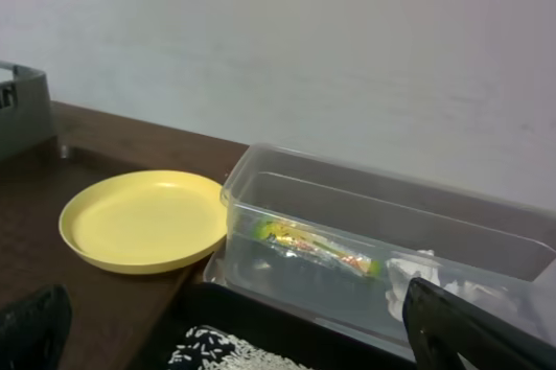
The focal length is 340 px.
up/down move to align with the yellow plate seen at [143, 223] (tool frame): down: 13 cm
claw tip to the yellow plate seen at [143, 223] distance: 31 cm
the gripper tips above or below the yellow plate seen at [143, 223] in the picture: below
